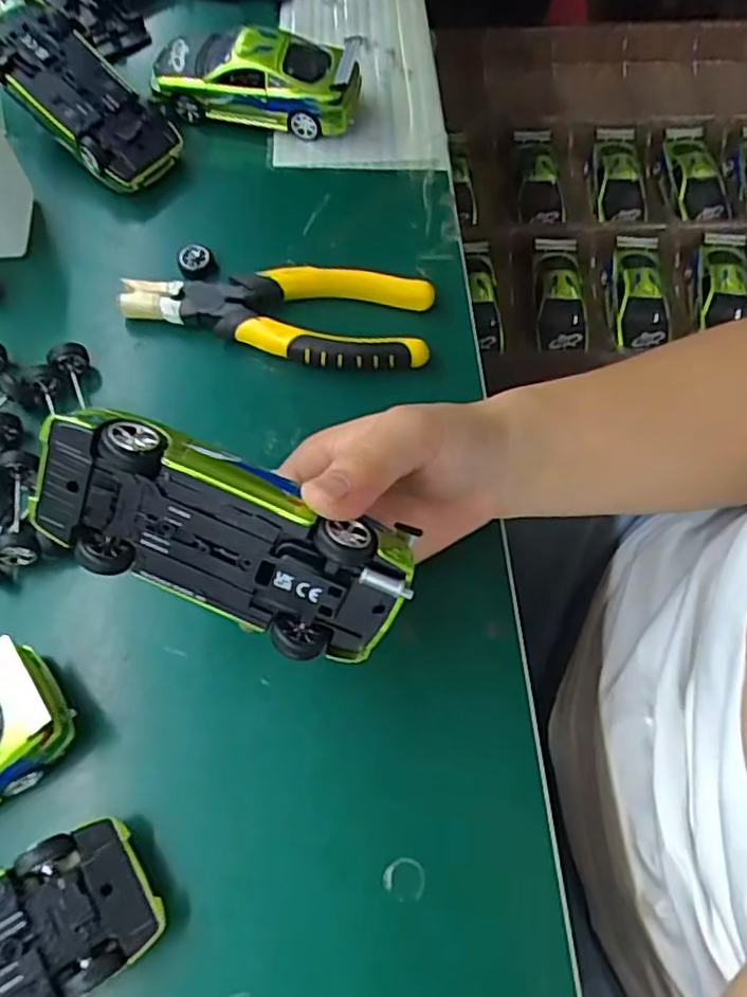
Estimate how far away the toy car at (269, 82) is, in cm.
42.1
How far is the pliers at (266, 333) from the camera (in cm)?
36.9
